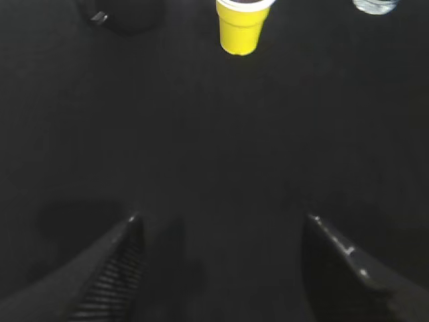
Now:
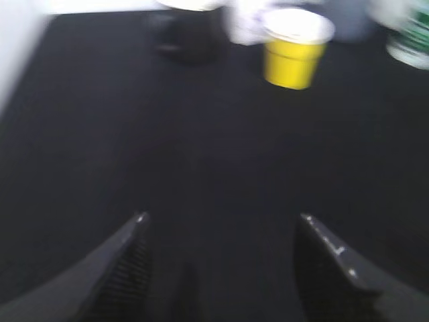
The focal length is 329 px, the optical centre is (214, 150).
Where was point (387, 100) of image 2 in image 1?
[340, 58]
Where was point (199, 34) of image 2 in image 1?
out of view
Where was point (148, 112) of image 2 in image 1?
[90, 103]
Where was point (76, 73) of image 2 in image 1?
out of view
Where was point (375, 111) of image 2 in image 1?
[329, 73]
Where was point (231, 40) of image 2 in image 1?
out of view
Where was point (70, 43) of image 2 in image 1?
out of view
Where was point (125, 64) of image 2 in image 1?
[53, 42]
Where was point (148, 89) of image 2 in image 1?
[86, 73]
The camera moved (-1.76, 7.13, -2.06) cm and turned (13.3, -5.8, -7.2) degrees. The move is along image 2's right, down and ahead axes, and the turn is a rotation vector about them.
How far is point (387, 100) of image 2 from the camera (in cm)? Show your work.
Same point in image 1: (340, 58)
Lens distortion: small
Without the rotation = (340, 58) rotated by (-13.3, 5.8, 7.2) degrees = (381, 153)
Disparity in y = 153 - 100 = 53 px
Pixels from centre = 153 - 150 = 3 px
Depth = (focal length × move down - pixels from centre × move ahead) / disparity = (329 × 7.13 - 3 × (-2.06)) / 53 = (2345.77 - (-6.18)) / 53 = 2351.95 / 53 = 44.4 cm
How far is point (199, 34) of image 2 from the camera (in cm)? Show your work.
Same point in image 1: out of view, so can't triangulate
Depth ≈ 47.2 cm
